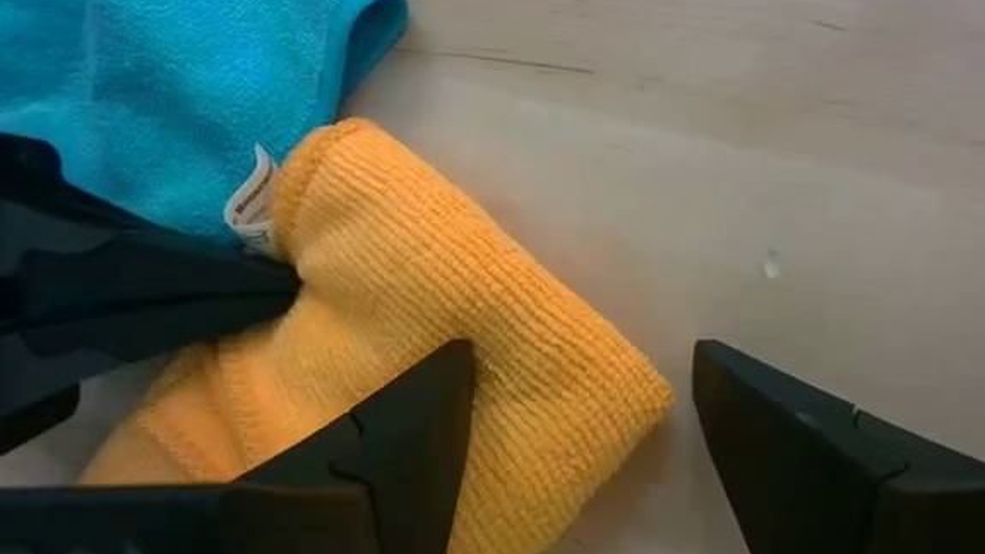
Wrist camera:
What vertical direction in the picture is the orange towel @ (420,278) from the blue towel @ (177,62), up or down?
Answer:
down
Looking at the image, are the gripper's fingertips to the left or to the right of the white label @ (249,220)?
Answer:
right
which vertical way in the frame should the gripper move to stay clear of the white label @ (249,220)?
Answer:
down
